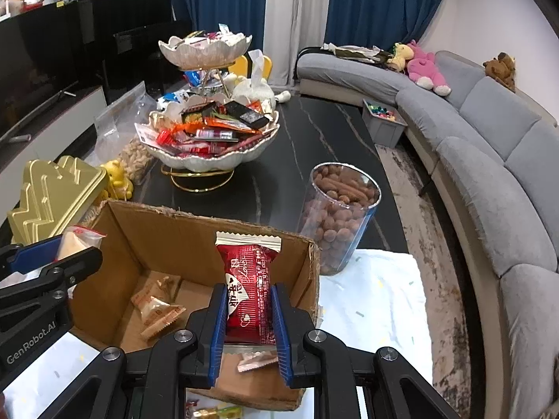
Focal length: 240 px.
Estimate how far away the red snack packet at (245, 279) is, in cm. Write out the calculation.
Physical size ≈ 5.4 cm
Opposite edges: (242, 343), (248, 235)
Apparent size = √((248 - 242)² + (343 - 235)²) = 108 px
Depth = focal length × physical size / apparent size = 240 × 5.4 / 108 = 12.0 cm
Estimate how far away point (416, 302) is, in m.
0.309
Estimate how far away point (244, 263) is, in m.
0.116
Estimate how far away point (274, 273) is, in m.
0.264
